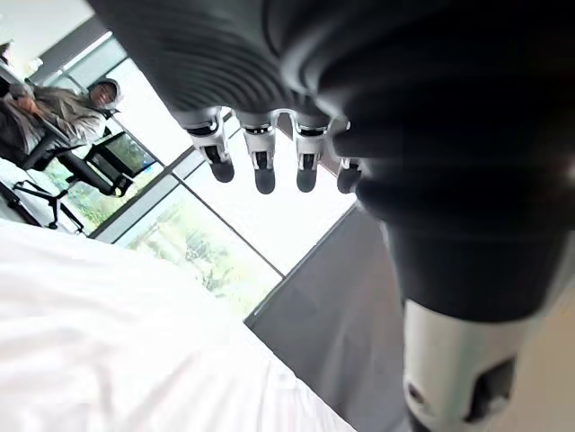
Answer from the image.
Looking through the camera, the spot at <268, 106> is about 8.9 centimeters away.
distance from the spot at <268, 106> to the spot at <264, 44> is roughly 2.8 centimeters
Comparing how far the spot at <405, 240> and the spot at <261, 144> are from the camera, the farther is the spot at <261, 144>.
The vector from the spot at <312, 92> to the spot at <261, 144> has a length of 10.2 centimeters.
